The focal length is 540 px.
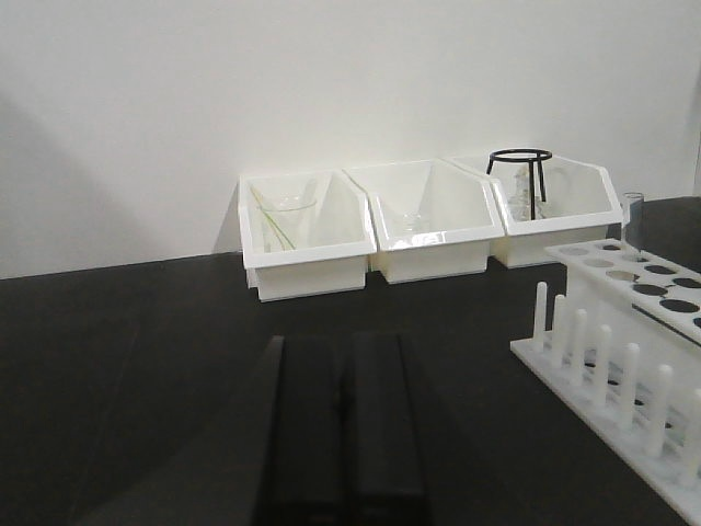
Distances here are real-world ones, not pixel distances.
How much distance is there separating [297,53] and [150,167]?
10.51 inches

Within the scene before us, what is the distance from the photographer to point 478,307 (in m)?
0.597

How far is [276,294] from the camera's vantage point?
2.121 feet

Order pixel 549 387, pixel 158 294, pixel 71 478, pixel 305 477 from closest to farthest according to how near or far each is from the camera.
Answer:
pixel 305 477 → pixel 71 478 → pixel 549 387 → pixel 158 294

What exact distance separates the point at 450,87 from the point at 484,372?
49.6 cm

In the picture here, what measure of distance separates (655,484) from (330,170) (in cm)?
59.6

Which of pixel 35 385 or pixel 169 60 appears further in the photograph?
pixel 169 60

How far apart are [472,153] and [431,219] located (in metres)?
0.128

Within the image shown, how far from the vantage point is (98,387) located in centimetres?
50.0

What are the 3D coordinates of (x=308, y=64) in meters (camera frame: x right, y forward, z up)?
(-0.043, 0.780, 0.253)

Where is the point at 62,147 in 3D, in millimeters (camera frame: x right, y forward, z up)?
(-382, 756, 129)

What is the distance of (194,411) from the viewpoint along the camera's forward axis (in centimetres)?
45.4

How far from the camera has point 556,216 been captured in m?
0.788

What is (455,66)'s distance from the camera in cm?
81.9

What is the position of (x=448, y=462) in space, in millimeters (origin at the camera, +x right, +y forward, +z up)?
(15, 75, -31)

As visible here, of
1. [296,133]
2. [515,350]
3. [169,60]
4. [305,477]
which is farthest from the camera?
[296,133]

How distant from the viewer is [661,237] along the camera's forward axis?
77.2cm

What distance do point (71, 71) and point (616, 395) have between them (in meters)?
0.734

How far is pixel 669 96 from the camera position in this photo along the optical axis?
2.941 feet

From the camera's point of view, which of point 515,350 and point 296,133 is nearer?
point 515,350

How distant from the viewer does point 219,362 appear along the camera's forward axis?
20.74 inches

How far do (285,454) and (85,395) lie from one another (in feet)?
1.559
